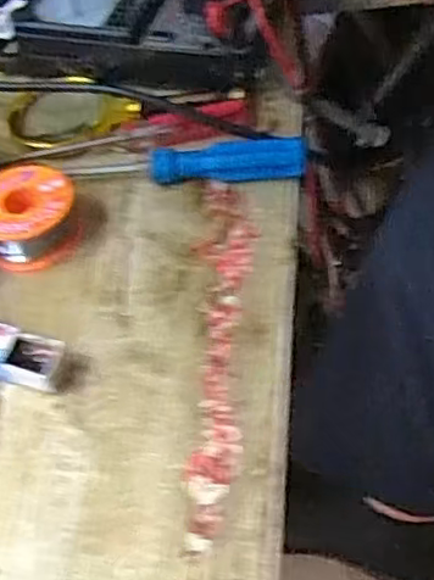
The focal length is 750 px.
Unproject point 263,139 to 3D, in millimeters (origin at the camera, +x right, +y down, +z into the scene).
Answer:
(28, -88, 432)

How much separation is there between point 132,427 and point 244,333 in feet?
0.23

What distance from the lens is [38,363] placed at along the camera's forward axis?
1.167 ft

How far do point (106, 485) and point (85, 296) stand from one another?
4.06 inches

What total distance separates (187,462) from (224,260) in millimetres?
115

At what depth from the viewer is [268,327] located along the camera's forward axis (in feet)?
1.23

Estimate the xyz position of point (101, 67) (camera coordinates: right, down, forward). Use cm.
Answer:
(-7.7, -14.9, 48.8)

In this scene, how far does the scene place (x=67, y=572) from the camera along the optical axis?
0.31 m

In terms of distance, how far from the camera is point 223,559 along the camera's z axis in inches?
12.15

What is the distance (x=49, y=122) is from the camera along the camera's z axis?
1.567 ft

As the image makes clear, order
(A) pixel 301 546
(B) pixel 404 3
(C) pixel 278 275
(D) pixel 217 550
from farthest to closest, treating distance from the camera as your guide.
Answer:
(A) pixel 301 546 → (B) pixel 404 3 → (C) pixel 278 275 → (D) pixel 217 550

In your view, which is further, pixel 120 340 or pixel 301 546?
pixel 301 546

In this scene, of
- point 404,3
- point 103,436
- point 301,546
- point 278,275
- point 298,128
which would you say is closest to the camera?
point 103,436

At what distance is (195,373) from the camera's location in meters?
0.36

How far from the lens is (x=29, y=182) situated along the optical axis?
41.1cm

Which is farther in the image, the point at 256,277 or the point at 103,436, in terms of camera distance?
the point at 256,277

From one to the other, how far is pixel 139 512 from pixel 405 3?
1.507ft

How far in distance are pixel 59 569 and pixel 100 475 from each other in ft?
0.13

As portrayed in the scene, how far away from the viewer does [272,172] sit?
1.402ft

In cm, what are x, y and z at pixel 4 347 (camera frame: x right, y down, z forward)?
(-10.0, 2.7, 35.5)

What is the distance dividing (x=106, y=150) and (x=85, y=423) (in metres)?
0.18

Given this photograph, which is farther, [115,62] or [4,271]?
[115,62]

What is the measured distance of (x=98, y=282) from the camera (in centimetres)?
39.8
